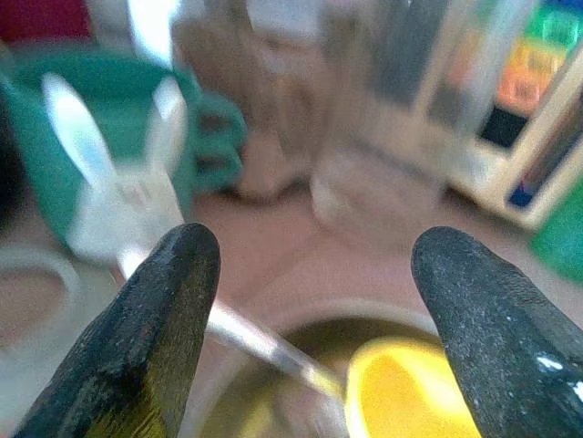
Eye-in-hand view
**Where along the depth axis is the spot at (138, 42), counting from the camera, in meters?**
0.296

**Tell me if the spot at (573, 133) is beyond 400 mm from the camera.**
nope

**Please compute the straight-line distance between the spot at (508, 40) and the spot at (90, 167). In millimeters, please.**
224

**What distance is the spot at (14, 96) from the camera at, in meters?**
0.145

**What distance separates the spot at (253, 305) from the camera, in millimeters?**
202

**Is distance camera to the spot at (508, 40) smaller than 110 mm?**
nope

